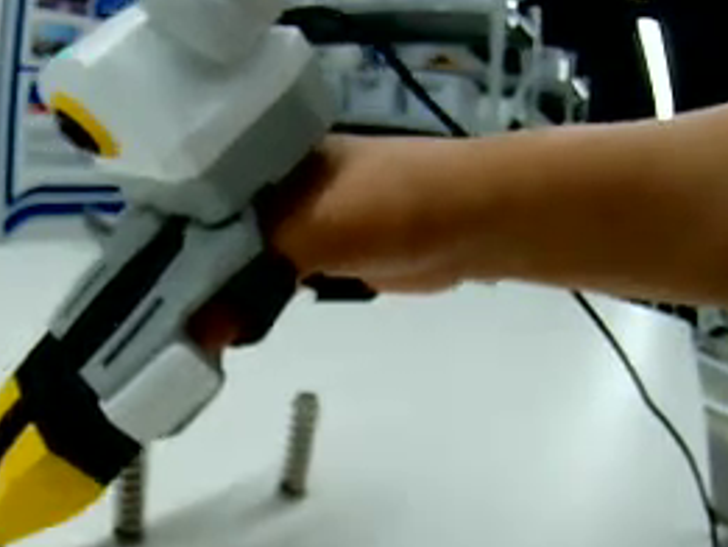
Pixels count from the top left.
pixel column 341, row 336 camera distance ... 0.664 m.
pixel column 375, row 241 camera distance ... 0.182 m.
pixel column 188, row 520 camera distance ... 0.256 m.
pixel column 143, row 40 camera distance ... 0.144 m.
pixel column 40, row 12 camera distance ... 1.974 m.
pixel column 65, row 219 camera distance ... 2.244 m.
